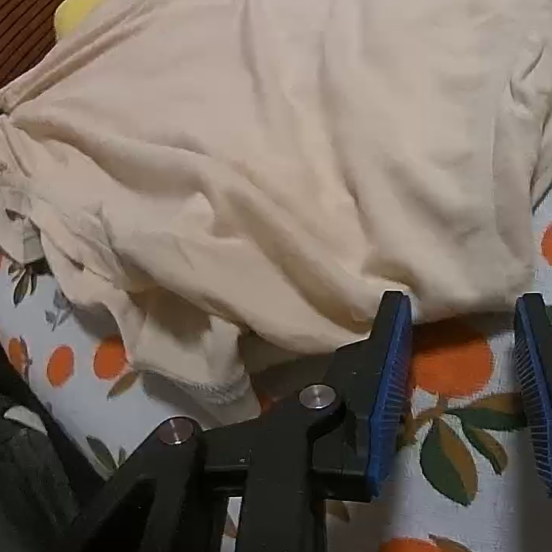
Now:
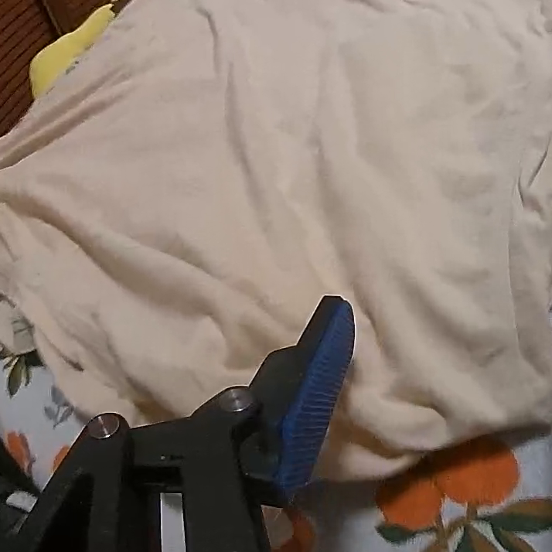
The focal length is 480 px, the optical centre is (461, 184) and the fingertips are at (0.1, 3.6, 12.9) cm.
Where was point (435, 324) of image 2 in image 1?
[416, 204]
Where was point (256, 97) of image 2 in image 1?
[267, 16]
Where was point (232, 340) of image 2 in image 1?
[219, 212]
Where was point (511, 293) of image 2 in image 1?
[492, 174]
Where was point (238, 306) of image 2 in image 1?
[227, 180]
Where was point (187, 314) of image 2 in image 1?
[181, 194]
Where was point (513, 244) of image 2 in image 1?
[498, 130]
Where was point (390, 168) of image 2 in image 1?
[387, 68]
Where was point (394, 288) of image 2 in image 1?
[380, 170]
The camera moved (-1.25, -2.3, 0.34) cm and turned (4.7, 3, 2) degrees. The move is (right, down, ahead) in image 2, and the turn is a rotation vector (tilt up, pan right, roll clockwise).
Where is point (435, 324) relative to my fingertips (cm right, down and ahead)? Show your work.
In image 1: (416, 204)
Lens distortion: small
Without the rotation = (416, 204) rotated by (-4.7, -3, -2) degrees = (392, 246)
Parallax in y = 246 - 324 = -78 px
Pixels from centre = 246 - 184 = 62 px
Depth = (focal length * move down - pixels from centre * move ahead) / parallax = (480 * (-2.3) - 62 * 0.34) / (-78) = (-1104 - 21.08) / (-78) = -1125.08 / (-78) = 14.4 cm
Right of the camera = (x - centre x) * depth / focal length = (435 - 461) * 14.4 / 480 = -0.8 cm
Down from the camera = (y - centre y) * depth / focal length = (324 - 184) * 14.4 / 480 = 4.2 cm
Offset = (right, down, depth) - fingertips = (-0.8, 4.2, 14.4) - (0.1, 3.6, 12.9) = (-0.9, 0.6, 1.5) cm
Would closing now pinch that exact spot? maybe
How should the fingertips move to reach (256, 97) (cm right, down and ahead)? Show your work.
In image 1: (267, 16)
Lens distortion: too large to triangulate
Depth ≈ 25.0 cm
Right of the camera ≈ -11.6 cm
Down from the camera ≈ -4.9 cm
Offset = (right, down, depth) - fingertips = (-11.6, -4.9, 25.0) - (0.1, 3.6, 12.9) = (-11.7, -8.5, 12.1) cm
Would closing now pinch that exact spot? no
